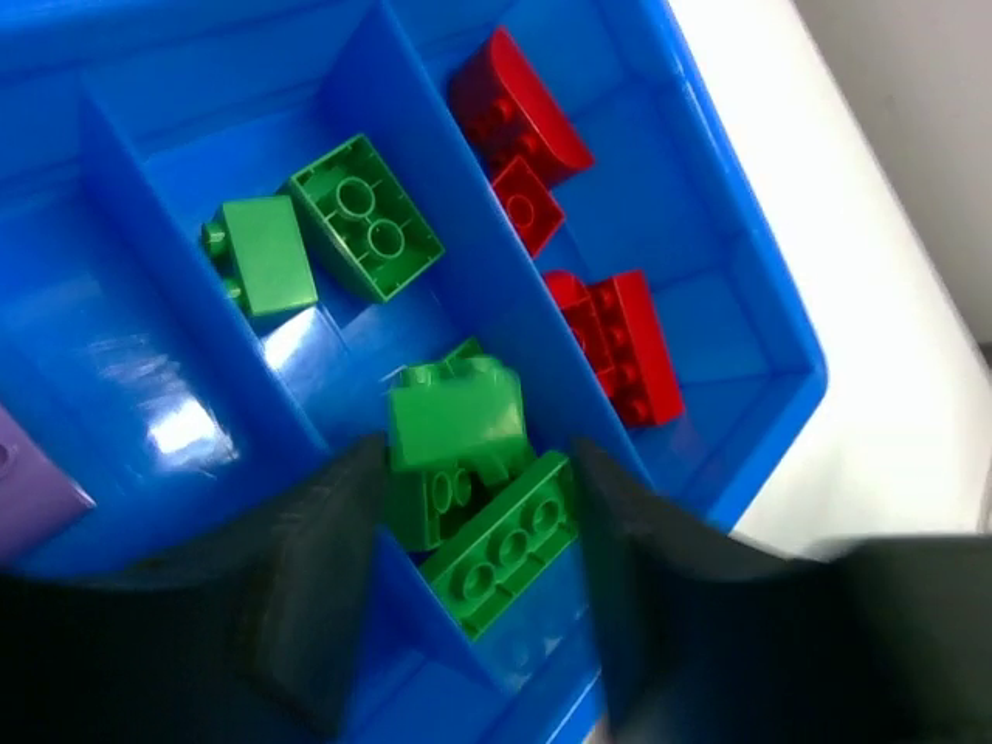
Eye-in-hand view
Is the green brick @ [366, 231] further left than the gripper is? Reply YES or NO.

YES

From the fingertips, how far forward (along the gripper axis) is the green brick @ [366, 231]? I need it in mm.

78

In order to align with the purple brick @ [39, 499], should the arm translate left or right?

left

